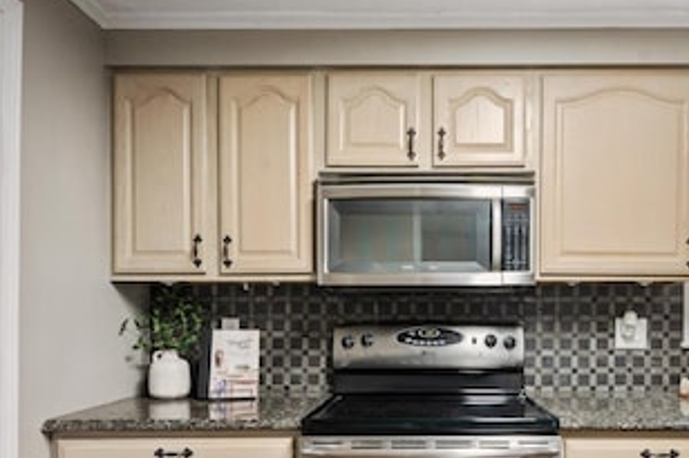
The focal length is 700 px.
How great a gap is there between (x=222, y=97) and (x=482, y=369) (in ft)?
4.62

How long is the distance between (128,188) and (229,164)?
38cm

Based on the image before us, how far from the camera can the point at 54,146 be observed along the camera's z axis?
236cm

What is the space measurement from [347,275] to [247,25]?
0.97 m

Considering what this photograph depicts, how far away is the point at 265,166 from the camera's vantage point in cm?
265

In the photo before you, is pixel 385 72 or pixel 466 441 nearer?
pixel 466 441

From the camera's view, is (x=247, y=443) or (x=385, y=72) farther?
(x=385, y=72)

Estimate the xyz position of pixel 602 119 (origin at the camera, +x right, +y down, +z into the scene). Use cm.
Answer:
(94, -39, 250)

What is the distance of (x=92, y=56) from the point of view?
8.73 ft

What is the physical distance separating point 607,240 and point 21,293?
190 centimetres

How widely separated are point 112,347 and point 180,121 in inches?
34.1

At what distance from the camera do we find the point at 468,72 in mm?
2583

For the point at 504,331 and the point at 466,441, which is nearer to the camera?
the point at 466,441

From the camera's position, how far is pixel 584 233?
2.47 metres

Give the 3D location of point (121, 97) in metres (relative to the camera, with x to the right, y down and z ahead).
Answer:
(-0.80, -0.47, 2.74)

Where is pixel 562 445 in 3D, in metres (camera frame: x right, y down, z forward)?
(0.68, 0.68, 2.08)

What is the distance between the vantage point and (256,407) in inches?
98.6

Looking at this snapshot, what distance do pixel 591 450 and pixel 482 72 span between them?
1377 millimetres

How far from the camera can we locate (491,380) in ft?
8.73

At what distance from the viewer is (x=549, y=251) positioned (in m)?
2.48

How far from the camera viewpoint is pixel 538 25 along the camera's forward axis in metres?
2.54
